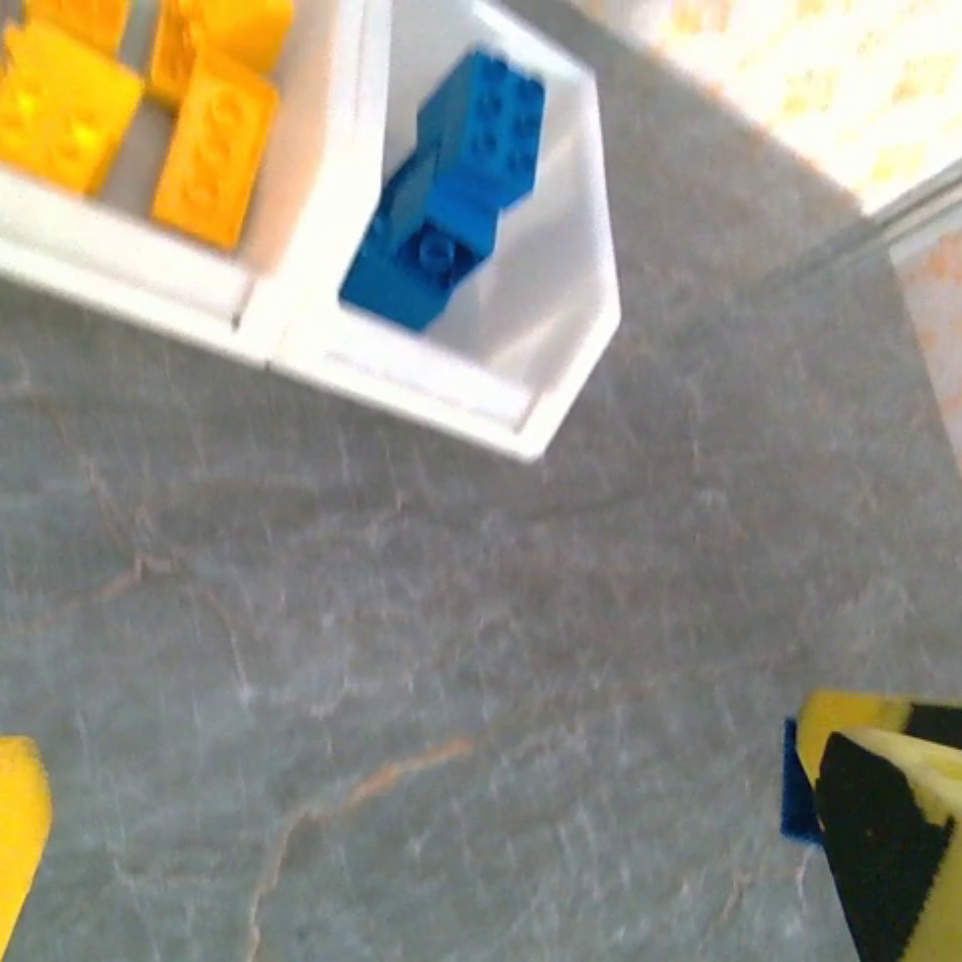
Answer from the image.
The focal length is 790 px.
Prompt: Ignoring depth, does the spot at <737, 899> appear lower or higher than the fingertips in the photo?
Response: lower

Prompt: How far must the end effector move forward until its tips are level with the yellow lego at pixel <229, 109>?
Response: 25.4 cm

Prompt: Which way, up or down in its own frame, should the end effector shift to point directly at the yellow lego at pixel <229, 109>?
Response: up

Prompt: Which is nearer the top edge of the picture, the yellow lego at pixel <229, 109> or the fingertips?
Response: the yellow lego at pixel <229, 109>

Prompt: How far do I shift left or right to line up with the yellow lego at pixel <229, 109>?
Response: 7.5 cm to the left

